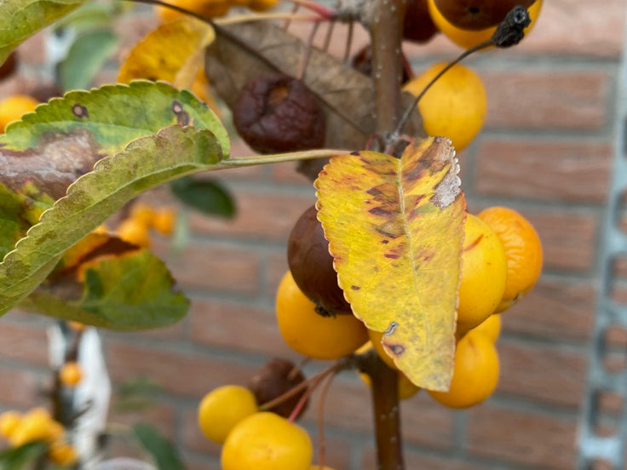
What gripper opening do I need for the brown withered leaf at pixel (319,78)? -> Approximately 2.9 cm.
